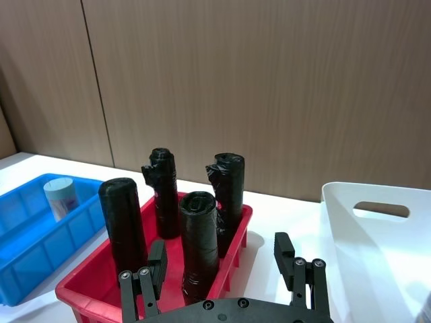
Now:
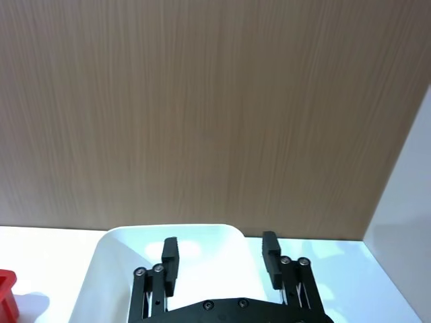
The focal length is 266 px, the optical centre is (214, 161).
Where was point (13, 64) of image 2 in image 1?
[250, 55]
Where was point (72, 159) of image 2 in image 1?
[276, 133]
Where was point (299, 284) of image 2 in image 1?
on the gripper
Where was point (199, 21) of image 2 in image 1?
out of view
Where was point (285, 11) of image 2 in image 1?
out of view
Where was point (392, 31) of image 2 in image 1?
out of view
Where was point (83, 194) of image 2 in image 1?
[278, 165]
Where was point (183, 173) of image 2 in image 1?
[379, 150]
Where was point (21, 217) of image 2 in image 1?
hidden
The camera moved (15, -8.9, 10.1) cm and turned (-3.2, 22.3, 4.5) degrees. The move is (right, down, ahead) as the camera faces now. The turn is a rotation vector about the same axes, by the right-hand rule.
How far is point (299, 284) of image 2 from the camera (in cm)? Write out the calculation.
Same point in image 1: it moves with the camera, so can't triangulate
Depth by eye: about 13.1 cm
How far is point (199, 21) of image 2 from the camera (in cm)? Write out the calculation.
Same point in image 1: out of view, so can't triangulate
Depth by eye: about 36.0 cm
